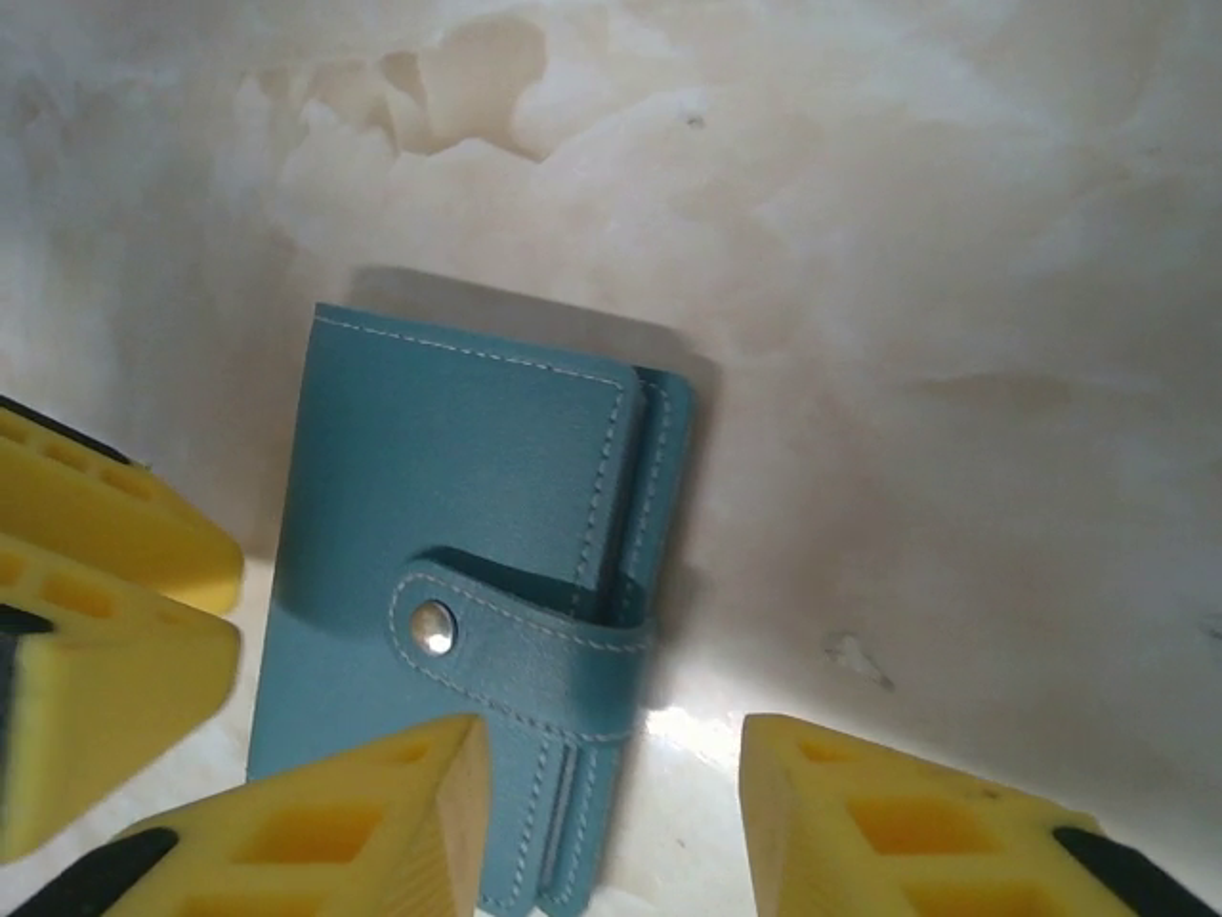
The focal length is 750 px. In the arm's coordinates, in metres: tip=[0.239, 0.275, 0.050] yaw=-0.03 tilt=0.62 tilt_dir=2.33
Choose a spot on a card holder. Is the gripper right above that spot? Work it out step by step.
Card holder: at (459, 574)
Where the gripper would land: (722, 663)
Error right in the picture: about -0.041 m
Error up in the picture: about 0.016 m
Picture right, in the arm's axes = (cos(yaw), sin(yaw)) = (cos(-0.03), sin(-0.03)) = (1.000, -0.030)
Picture up, in the arm's axes = (-sin(yaw), cos(yaw)) = (0.030, 1.000)
Move = error right * picture right + error up * picture up = -0.041 * (1.000, -0.030) + 0.016 * (0.030, 1.000) = (-0.041, 0.017) m
Target = tip + move = (0.239, 0.275) + (-0.041, 0.017) = (0.198, 0.292) m
Length of the move = sqrt((-0.041)^2 + 0.017^2) = 0.044 m
Lined up (within 0.02 m)? 0.044 >= 0.02, so no
